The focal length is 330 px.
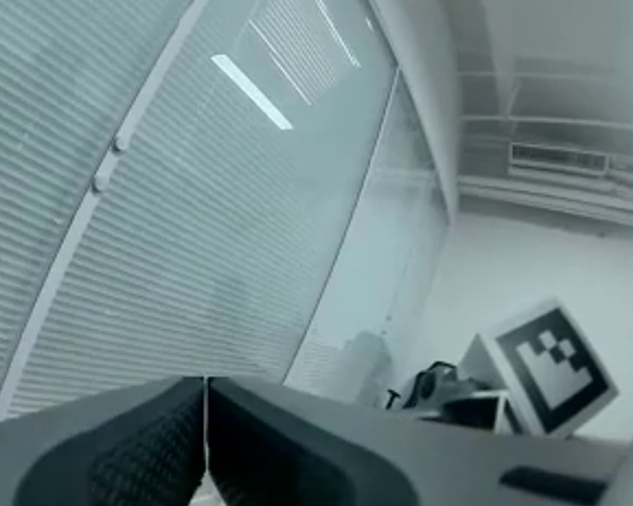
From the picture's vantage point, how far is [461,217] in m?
4.148

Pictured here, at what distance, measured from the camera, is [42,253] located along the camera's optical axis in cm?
54.6

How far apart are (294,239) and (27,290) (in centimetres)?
99.0

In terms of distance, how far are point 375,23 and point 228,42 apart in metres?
1.146

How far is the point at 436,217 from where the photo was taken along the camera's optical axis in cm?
344.1

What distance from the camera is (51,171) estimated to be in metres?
0.523

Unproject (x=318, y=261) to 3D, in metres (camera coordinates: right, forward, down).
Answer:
(0.011, 1.573, 0.041)

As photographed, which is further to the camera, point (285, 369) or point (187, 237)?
point (285, 369)

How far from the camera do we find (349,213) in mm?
1727

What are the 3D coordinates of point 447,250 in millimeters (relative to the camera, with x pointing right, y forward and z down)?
(1559, 4083, -8)

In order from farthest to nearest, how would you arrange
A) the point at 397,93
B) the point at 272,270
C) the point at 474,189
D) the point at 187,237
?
the point at 474,189 → the point at 397,93 → the point at 272,270 → the point at 187,237

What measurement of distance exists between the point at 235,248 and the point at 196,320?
0.888 ft

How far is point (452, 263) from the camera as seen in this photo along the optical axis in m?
4.034

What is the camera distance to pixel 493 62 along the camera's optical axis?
2.931 metres

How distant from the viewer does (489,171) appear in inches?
151.88

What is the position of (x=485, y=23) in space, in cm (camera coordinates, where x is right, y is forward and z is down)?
(163.3, 258.2, -191.7)

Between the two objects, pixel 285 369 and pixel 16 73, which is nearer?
pixel 16 73

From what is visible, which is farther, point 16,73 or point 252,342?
point 252,342

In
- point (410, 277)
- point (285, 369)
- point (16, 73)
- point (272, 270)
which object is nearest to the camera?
point (16, 73)

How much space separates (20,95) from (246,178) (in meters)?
0.709

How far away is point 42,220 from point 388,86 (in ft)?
6.242

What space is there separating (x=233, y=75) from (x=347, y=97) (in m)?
0.732

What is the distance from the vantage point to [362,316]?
2251 mm
